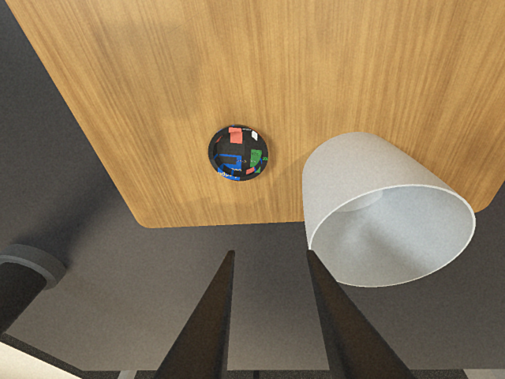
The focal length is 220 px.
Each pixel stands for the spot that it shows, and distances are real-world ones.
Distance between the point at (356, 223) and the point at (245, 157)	12.9cm
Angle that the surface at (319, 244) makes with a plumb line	2°
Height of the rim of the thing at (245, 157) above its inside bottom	0.9cm
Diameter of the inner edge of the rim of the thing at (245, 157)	4.6cm
